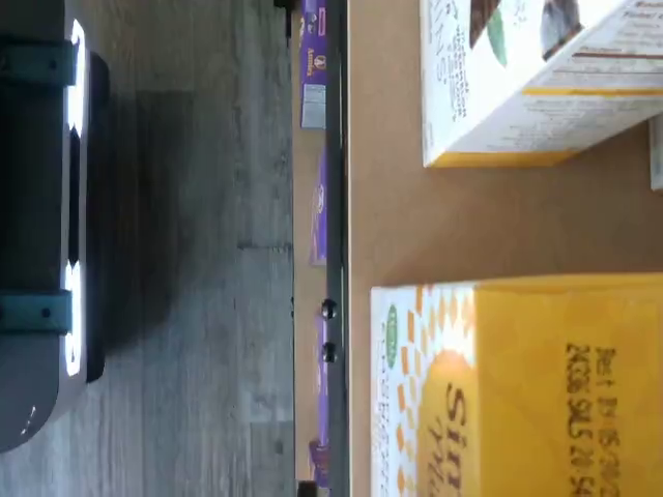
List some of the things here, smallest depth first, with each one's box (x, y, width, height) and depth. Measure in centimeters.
- yellow cardboard box: [371, 274, 292, 223], 11.1 cm
- white cardboard box: [421, 0, 242, 167], 16.1 cm
- black robot base: [0, 22, 110, 430], 62.2 cm
- purple candy package: [317, 316, 11, 129], 71.2 cm
- purple candy package: [299, 0, 27, 129], 71.9 cm
- purple candy package: [310, 150, 17, 116], 75.3 cm
- purple candy package: [309, 440, 20, 49], 83.9 cm

